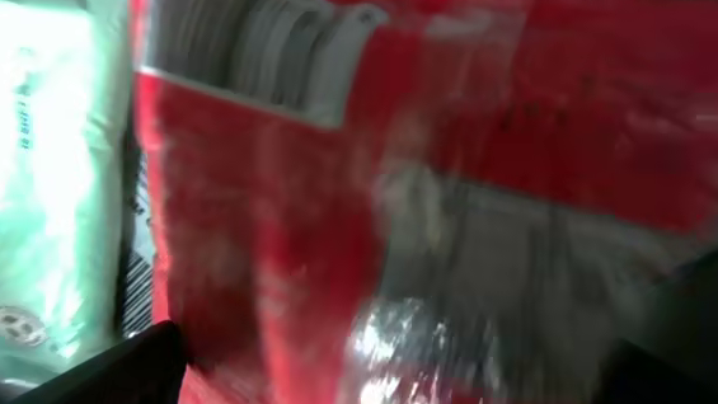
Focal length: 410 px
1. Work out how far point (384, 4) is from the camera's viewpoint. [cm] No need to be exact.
7 cm.
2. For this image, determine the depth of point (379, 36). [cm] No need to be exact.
7 cm.
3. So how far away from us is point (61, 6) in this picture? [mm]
77 mm.
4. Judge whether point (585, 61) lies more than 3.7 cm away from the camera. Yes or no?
Yes.
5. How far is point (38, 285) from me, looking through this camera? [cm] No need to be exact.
11 cm.
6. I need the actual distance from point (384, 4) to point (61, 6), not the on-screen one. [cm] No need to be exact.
6 cm.
